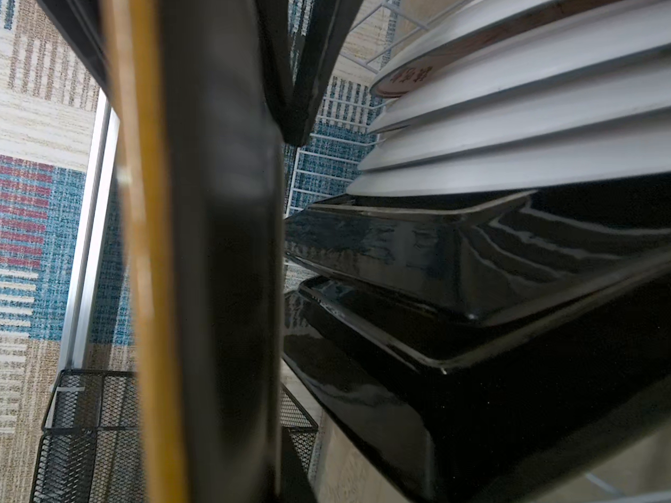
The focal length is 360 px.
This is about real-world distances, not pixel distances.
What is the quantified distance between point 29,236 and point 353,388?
1.489 ft

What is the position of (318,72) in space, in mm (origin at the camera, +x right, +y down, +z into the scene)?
(-6, -53, 114)

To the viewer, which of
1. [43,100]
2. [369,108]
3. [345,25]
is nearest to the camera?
[345,25]

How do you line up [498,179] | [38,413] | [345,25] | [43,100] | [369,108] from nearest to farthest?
[345,25], [498,179], [43,100], [38,413], [369,108]

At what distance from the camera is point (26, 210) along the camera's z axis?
372 millimetres

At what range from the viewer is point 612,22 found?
15.9 cm

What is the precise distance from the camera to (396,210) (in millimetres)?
180

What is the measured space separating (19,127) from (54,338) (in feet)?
0.854

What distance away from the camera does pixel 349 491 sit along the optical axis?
49.8 cm

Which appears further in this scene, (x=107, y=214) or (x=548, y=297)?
(x=107, y=214)

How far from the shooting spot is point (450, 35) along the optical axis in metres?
0.187

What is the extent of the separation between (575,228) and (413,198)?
0.210ft

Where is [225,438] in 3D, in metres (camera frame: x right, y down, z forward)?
(-0.018, 0.028, 0.056)

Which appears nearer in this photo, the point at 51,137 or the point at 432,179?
the point at 432,179

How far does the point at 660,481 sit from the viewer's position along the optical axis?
264 mm

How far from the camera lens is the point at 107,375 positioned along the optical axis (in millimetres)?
403

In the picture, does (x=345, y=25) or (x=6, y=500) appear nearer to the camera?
(x=345, y=25)

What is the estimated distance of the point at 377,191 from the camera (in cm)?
20.8

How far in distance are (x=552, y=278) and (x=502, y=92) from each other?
0.084 metres

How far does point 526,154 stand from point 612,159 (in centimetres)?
2.5

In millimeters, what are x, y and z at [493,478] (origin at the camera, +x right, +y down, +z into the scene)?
(42, 60, 118)

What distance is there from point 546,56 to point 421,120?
0.171ft

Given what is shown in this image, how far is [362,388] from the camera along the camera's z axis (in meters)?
0.160
